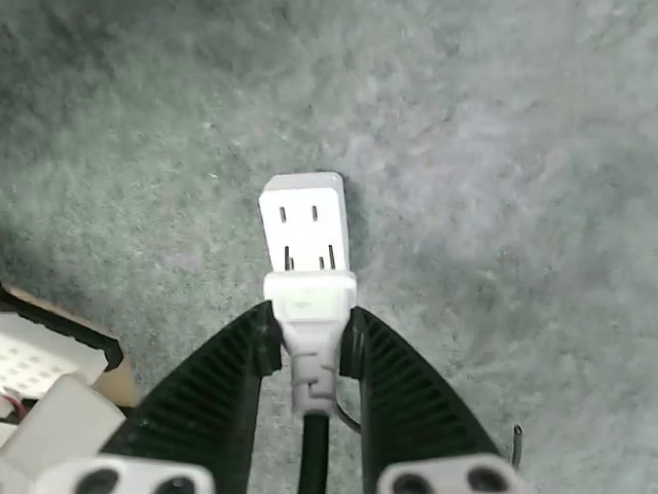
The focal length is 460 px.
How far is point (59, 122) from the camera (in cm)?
18.1
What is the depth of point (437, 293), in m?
0.206
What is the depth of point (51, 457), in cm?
19.6
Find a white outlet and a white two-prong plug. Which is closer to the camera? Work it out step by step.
White outlet: pixel (302, 205), depth ~ 16.9 cm
White two-prong plug: pixel (309, 287), depth ~ 11.4 cm
Depths: 11.4 < 16.9
Closer: white two-prong plug
